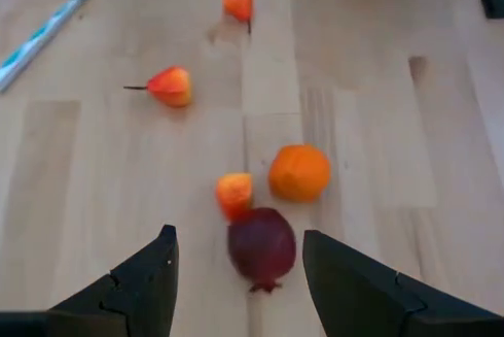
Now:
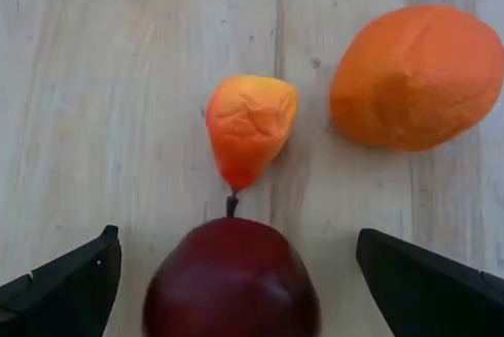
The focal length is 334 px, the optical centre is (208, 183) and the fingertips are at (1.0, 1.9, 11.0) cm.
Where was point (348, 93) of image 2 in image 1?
[274, 177]
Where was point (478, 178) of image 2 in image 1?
[339, 211]
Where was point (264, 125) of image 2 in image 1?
[241, 193]
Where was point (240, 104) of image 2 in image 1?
[229, 187]
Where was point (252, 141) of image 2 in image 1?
[236, 200]
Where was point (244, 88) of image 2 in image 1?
[230, 180]
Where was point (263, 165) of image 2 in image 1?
[242, 210]
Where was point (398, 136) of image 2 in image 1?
[296, 195]
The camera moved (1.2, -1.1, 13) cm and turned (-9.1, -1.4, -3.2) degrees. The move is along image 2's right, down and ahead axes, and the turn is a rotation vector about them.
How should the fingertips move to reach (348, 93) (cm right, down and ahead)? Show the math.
Match in image 1: (274, 177)
Lens distortion: small
Without the rotation = (274, 177) rotated by (9.1, 1.4, 3.2) degrees = (285, 127)
Shift in x = 285 − 348 = -63 px
Pixels from centre = 285 − 208 = 77 px
Depth = (focal length × move right − pixels from centre × move ahead) ÷ shift = (334 × 1.2 − 77 × 13) ÷ (-63) = (400.8 − 1001) ÷ (-63) = -600.2 ÷ (-63) = 9.5 cm
Right of the camera = (x − centre x) × depth ÷ focal length = (348 − 208) × 9.5 ÷ 334 = 4.0 cm
Down from the camera = (y − centre y) × depth ÷ focal length = (93 − 183) × 9.5 ÷ 334 = -2.6 cm
Offset = (right, down, depth) − fingertips = (4.0, -2.6, 9.5) − (1.0, 1.9, 11.0) = (3.0, -4.5, -1.5) cm
Is that point where the fingertips would close? no
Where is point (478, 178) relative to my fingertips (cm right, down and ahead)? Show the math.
Match in image 1: (339, 211)
Lens distortion: small
Without the rotation = (339, 211) rotated by (9.1, 1.4, 3.2) degrees = (348, 165)
Shift in x = 348 − 478 = -130 px
Pixels from centre = 348 − 208 = 140 px
Depth = (focal length × move right − pixels from centre × move ahead) ÷ shift = (334 × 1.2 − 140 × 13) ÷ (-130) = (400.8 − 1820) ÷ (-130) = -1419.2 ÷ (-130) = 10.9 cm
Right of the camera = (x − centre x) × depth ÷ focal length = (478 − 208) × 10.9 ÷ 334 = 8.8 cm
Down from the camera = (y − centre y) × depth ÷ focal length = (178 − 183) × 10.9 ÷ 334 = -0.2 cm
Offset = (right, down, depth) − fingertips = (8.8, -0.2, 10.9) − (1.0, 1.9, 11.0) = (7.8, -2.1, -0.1) cm
Is that point where the fingertips would close? no
